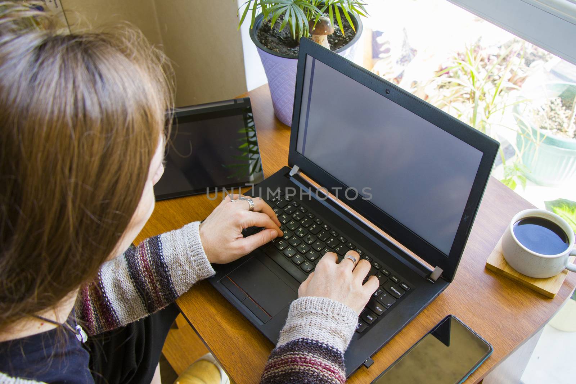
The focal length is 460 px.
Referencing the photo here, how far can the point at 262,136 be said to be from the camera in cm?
100

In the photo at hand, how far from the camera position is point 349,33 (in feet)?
3.08

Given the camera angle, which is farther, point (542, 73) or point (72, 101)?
point (542, 73)

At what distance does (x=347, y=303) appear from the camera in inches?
25.3

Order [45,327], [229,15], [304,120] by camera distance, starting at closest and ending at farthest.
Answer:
1. [45,327]
2. [304,120]
3. [229,15]

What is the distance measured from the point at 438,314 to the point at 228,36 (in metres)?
0.94

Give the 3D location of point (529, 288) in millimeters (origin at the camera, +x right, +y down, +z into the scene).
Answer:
(376, 149, 718)

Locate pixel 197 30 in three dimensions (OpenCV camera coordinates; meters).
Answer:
(-0.28, -0.50, 1.41)

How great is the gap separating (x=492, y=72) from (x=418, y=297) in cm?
68

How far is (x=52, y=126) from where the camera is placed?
384 mm

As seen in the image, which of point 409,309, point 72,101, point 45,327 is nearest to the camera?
point 72,101

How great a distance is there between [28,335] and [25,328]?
0.01 metres

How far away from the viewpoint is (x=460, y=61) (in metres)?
1.13

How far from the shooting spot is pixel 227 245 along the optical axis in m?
0.72

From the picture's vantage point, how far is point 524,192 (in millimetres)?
1166

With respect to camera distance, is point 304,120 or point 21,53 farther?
point 304,120

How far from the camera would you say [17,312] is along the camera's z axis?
1.53ft

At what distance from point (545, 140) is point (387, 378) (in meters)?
0.72

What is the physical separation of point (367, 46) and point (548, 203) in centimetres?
61

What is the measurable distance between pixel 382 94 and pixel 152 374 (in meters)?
0.59

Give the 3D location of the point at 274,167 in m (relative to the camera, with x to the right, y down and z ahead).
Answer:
(-0.03, -0.05, 0.93)

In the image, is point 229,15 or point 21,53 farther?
point 229,15

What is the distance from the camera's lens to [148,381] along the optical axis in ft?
2.55
